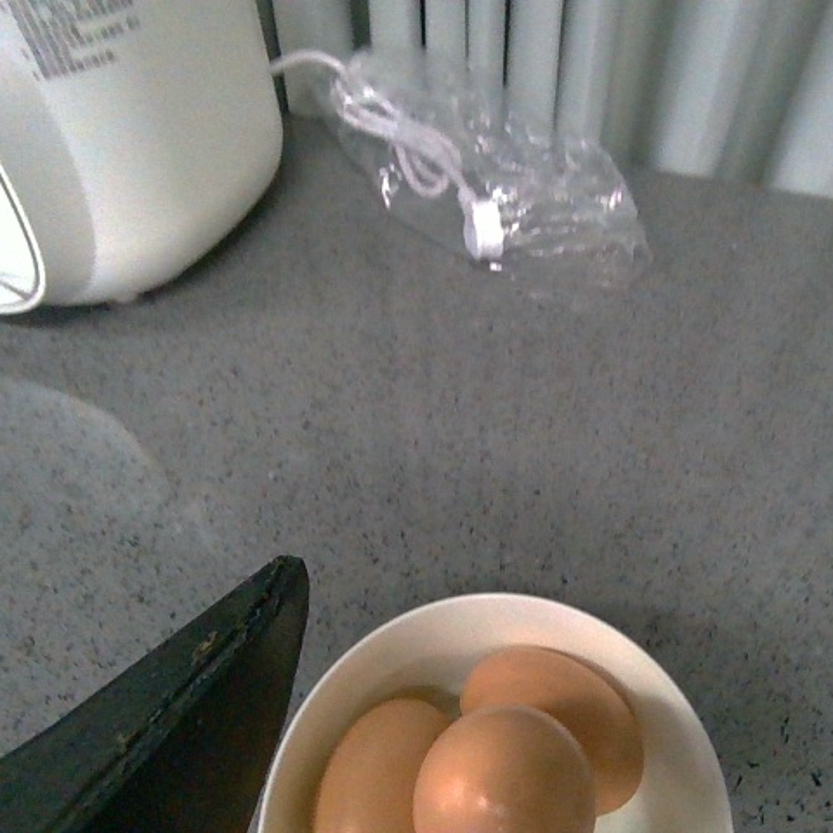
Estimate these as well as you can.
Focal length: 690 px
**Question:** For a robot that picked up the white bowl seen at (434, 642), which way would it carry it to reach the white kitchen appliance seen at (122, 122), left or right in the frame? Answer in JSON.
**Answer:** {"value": "left"}

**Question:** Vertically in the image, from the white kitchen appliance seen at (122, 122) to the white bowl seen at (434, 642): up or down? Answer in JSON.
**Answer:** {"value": "down"}

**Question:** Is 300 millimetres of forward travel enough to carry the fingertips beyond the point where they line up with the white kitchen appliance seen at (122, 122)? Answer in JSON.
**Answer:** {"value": true}

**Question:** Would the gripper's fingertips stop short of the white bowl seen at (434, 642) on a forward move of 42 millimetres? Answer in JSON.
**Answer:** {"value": true}

